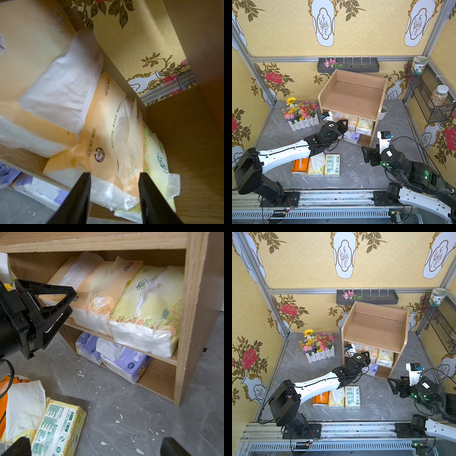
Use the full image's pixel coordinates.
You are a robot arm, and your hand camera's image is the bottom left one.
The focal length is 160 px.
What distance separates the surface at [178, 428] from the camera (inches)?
About 13.0in from the camera.

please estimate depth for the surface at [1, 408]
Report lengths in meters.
The surface at [1, 408] sits about 0.359m away.

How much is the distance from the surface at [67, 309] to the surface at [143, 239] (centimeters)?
Close to 16.7cm.

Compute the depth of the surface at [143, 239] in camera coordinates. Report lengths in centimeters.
It's about 12.9cm away.

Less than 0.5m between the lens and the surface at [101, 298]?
Yep

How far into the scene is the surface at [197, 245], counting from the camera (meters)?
0.113m, roughly.

